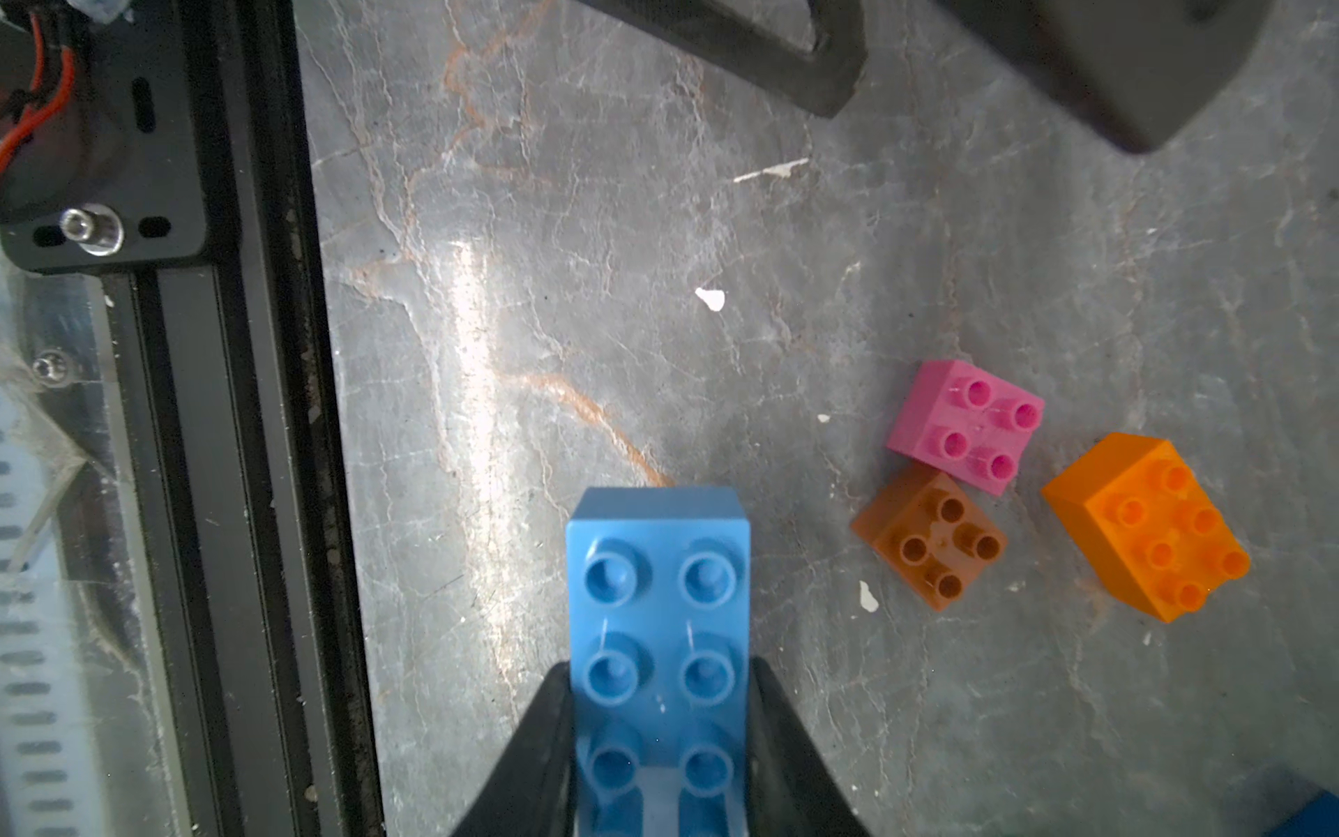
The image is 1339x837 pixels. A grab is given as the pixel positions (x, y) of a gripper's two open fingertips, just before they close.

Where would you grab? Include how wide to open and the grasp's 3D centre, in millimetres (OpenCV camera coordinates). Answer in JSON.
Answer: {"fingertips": [[856, 445], [1015, 519]], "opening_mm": 62, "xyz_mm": [97, 21, 162]}

